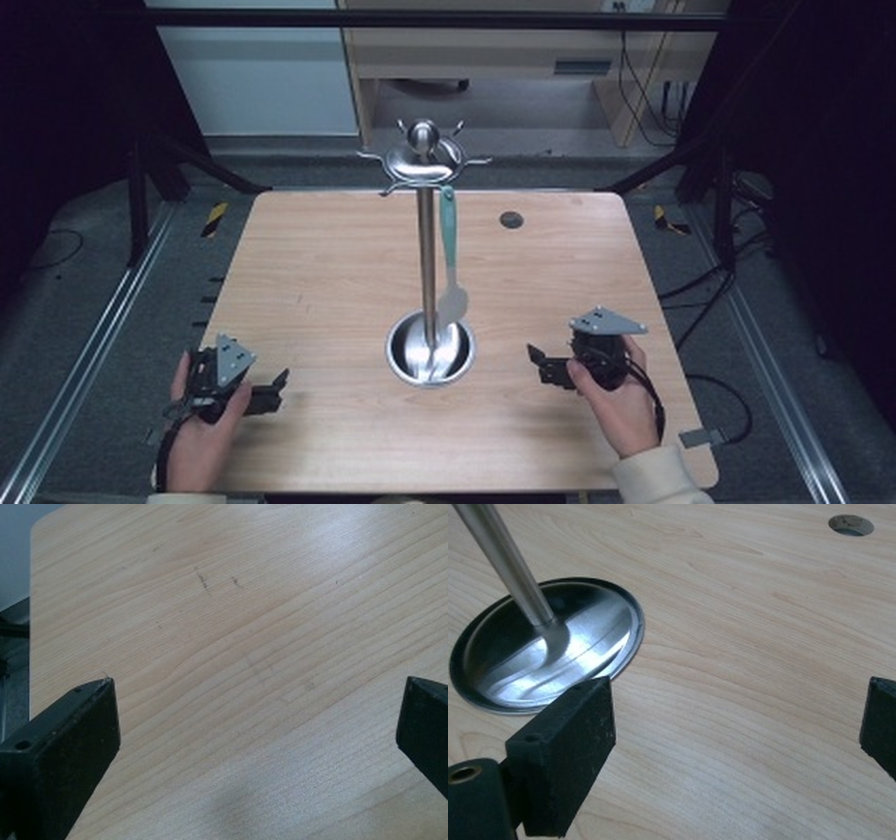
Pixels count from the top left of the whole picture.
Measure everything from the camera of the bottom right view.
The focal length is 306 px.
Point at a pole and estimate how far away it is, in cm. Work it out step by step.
Position in the image: (501, 560)
Opposite edges: (496, 571), (521, 555)
Span in pixels = √((521 - 496)² + (571 - 555)²) = 30 px
Real span ≈ 1.8 cm
Depth = focal length · real span / span in pixels = 306 · 1.8 / 30 = 18.4 cm
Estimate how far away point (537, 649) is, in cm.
22.8
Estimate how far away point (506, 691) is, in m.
0.210
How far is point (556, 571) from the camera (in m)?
0.298
